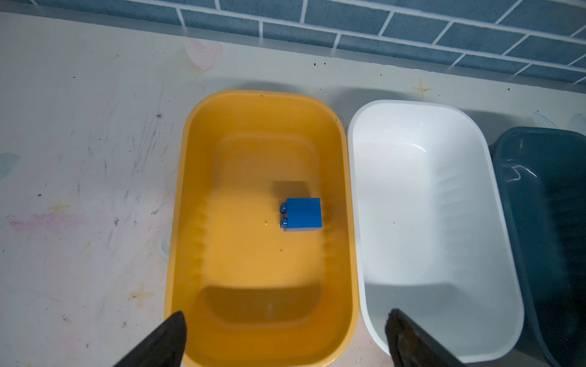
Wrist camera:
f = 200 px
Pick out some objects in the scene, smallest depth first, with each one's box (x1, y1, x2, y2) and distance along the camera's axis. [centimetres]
- blue toy block: [279, 198, 322, 232], 22.5 cm
- yellow plastic bin: [165, 91, 358, 367], 23.3 cm
- white plastic bin: [349, 100, 524, 363], 26.4 cm

